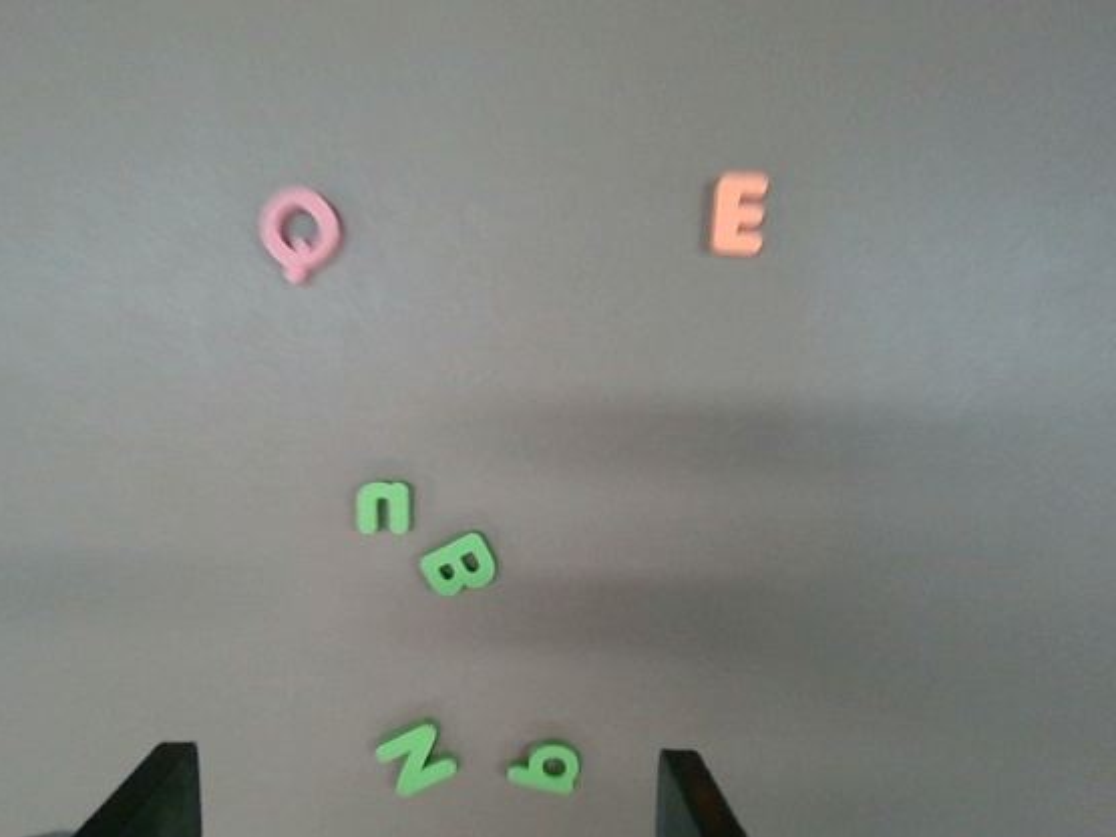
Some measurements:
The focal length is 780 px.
Question: Is the pink letter at (296, 256)'s width bigger than 7 centimeters? (yes/no)
Answer: no

Question: Please determine how far apart the orange letter at (738, 212) and the green letter at (461, 564) are. In cm, please. Roughly is fine.
Answer: The straight-line distance between the orange letter at (738, 212) and the green letter at (461, 564) is 20 centimeters.

Question: Please report the distance between the lens and the green letter at (461, 564). In cm, please. Roughly is fine.
Answer: The distance between the lens and the green letter at (461, 564) is 36 centimeters.

Question: how far away is the orange letter at (738, 212) from the camera in this shot
In cm, please. Roughly is fine.
Answer: The orange letter at (738, 212) sits 34 centimeters from the camera.

